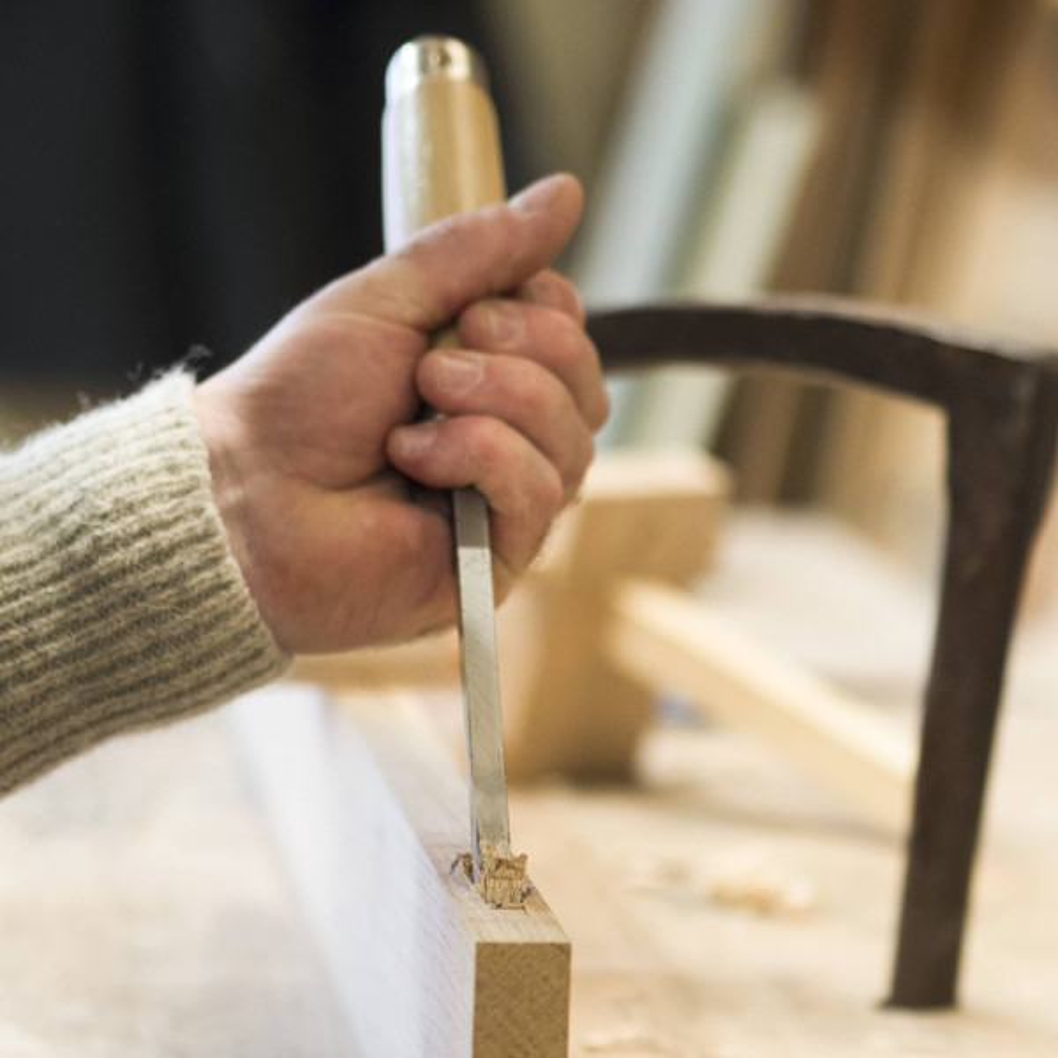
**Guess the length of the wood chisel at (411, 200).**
250 mm

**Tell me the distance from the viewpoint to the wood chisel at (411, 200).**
623 mm

